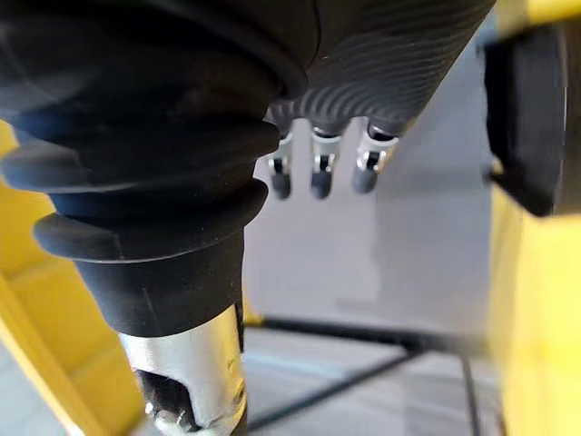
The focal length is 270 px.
The scene depth at pixel (241, 157) is 6.5 cm.
The range from the camera to pixel (212, 342) is 8.8 cm.
Pixel (157, 255) lies at roughly 6.3 cm from the camera.
Relative to the camera, pixel (124, 220) sits at a depth of 6.1 cm.
In the comparison between pixel (183, 401) and pixel (72, 219), the closer to the camera is pixel (72, 219).
Pixel (182, 332) lies at roughly 8.2 cm from the camera.
The direct distance between pixel (72, 219) and pixel (183, 401) works out to 6.4 cm.
